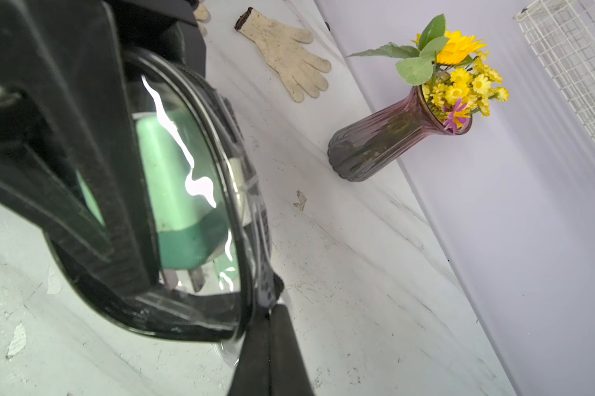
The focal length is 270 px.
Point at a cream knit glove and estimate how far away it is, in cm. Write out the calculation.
Pixel: (275, 37)
Opposite edges: (255, 9), (322, 90)
Apparent span = sqrt((322 - 255)^2 + (90 - 9)^2) = 105 px
True span ≈ 20.8 cm
Depth = focal length * true span / apparent span = 270 * 20.8 / 105 = 53.5 cm
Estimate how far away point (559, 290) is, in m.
0.456
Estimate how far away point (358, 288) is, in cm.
46.7
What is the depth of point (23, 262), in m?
0.306
